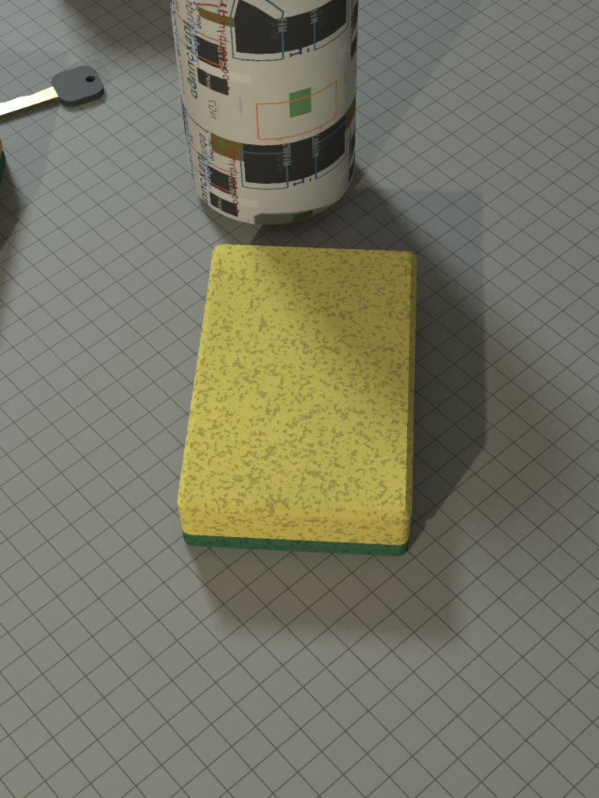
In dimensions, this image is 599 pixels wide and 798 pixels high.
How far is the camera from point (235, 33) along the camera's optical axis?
418 millimetres

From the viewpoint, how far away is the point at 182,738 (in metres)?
0.38

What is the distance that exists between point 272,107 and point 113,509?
0.14 meters

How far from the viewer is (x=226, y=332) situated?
0.43m

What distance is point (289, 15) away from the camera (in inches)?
16.25

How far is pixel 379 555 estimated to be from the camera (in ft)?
1.34

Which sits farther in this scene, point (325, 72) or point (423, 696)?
point (325, 72)

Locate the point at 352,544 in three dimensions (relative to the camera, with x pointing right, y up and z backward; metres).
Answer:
(0.016, -0.045, -0.406)

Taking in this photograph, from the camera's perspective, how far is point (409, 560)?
1.342ft

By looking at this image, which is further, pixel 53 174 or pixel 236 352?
pixel 53 174

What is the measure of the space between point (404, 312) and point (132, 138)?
152mm

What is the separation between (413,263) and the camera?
45.1 centimetres

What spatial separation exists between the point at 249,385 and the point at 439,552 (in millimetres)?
79

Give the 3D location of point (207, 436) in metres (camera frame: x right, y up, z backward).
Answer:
(-0.028, -0.011, -0.408)

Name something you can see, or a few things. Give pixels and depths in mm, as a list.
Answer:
- key (62, 90): 536 mm

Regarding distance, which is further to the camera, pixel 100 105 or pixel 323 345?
pixel 100 105

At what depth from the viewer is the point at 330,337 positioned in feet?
1.41

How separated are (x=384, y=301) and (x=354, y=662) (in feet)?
0.40
